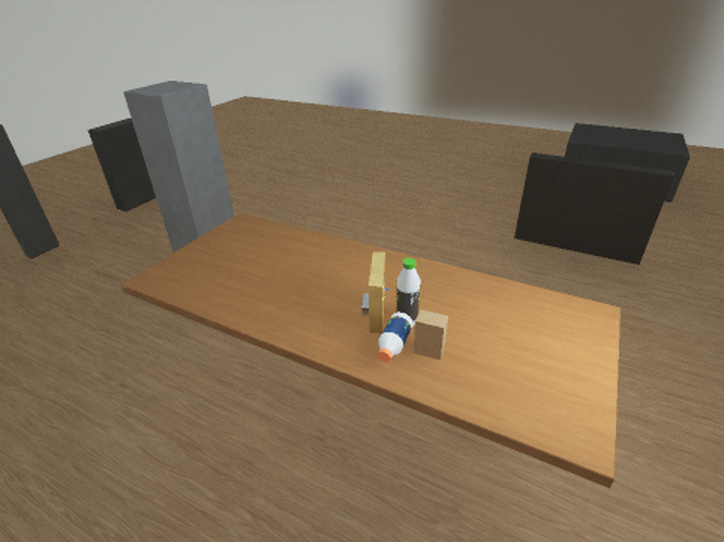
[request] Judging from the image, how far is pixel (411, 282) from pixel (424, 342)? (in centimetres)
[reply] 14
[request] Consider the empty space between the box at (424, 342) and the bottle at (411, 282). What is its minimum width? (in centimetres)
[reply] 5
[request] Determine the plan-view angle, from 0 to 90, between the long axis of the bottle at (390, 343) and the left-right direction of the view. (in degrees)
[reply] 67
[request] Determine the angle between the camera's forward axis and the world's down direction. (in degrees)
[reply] 55
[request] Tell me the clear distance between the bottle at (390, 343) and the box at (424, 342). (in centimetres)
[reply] 2
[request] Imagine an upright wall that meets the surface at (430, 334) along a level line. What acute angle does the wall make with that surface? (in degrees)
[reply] 0
